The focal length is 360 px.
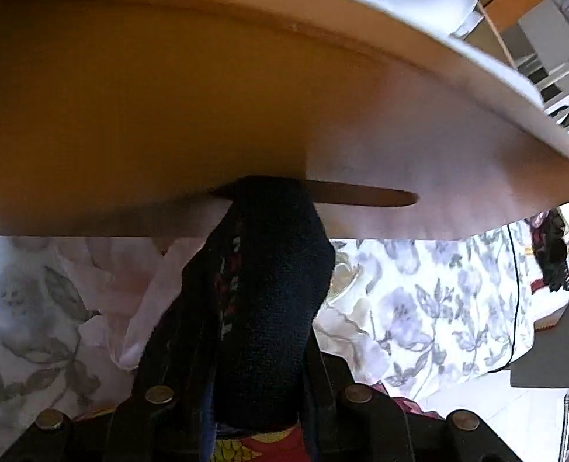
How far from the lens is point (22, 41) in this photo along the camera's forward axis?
0.041 metres

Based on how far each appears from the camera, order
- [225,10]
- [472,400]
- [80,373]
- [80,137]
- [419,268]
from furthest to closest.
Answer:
[472,400] → [419,268] → [80,373] → [80,137] → [225,10]

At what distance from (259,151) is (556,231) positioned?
80.8cm

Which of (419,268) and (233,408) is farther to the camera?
(419,268)

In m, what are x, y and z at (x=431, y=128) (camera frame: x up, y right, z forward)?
(0.029, 0.043, 0.094)

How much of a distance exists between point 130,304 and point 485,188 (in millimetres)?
226

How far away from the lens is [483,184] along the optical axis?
14.8cm

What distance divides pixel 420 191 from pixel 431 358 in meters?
0.325

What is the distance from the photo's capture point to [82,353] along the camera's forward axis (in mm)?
234

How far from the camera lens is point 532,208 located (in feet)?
0.665

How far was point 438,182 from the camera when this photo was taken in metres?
0.139

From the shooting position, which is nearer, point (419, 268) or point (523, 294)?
point (419, 268)

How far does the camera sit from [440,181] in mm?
138

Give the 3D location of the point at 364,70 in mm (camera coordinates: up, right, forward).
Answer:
(33, 17, 68)

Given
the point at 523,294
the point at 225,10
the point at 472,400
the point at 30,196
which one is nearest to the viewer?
the point at 225,10

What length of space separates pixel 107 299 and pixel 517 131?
0.834 feet

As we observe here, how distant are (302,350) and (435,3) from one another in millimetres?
191

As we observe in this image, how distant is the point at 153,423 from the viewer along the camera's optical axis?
0.066 metres

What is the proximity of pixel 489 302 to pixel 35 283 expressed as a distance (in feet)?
1.897

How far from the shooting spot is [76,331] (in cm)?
23.6

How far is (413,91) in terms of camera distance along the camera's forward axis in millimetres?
77

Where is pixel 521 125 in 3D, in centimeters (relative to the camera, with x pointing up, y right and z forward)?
(3.4, 7.9, 9.5)

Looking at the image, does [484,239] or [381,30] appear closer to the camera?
[381,30]
